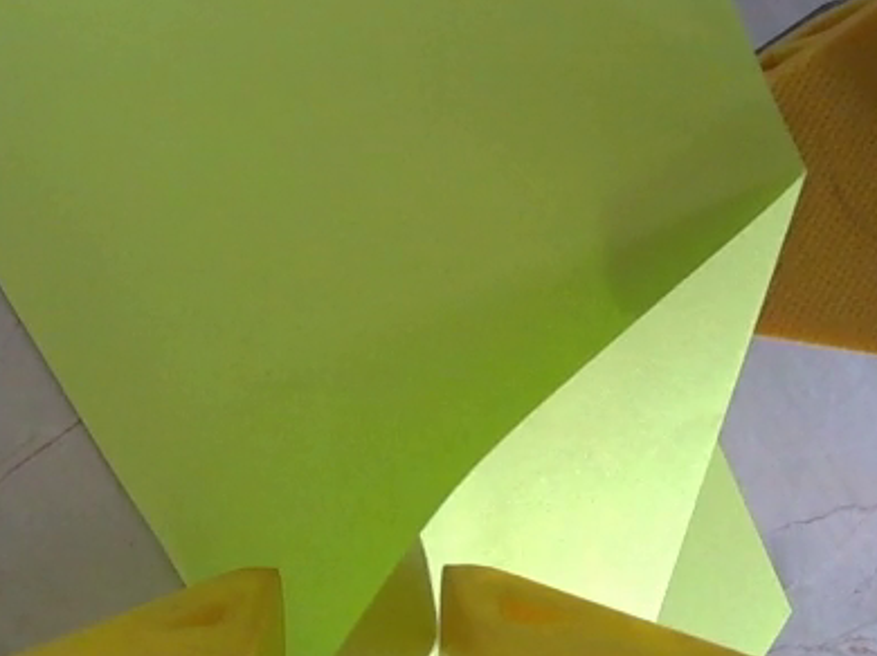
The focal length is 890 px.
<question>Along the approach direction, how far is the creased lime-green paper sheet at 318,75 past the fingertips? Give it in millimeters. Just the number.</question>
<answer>56</answer>
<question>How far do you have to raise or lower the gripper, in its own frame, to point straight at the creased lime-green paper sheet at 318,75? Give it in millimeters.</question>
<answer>up 44</answer>
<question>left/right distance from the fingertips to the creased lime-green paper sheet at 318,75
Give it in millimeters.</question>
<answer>left 6</answer>
